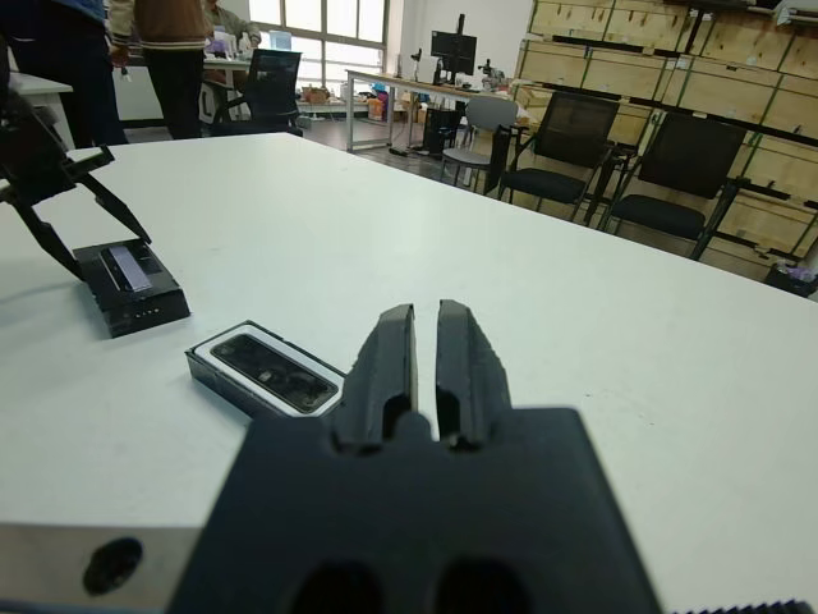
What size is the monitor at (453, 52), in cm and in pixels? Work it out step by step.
Physical span ≈ 37.3 cm
Endpoints: (431, 50), (474, 55)
Span in the image = √((474 − 431)² + (55 − 50)²) = 43 px
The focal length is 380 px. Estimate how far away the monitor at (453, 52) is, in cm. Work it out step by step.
Distance from the camera = focal length × physical span / span in the image = 380 × 37.3 / 43 = 329.6 cm
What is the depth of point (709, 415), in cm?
28.7
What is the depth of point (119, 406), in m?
0.228
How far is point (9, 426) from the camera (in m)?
0.206
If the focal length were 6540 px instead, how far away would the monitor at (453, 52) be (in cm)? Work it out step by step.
Distance from the camera = focal length × physical span / span in the image = 6540 × 37.3 / 43 = 5673.1 cm
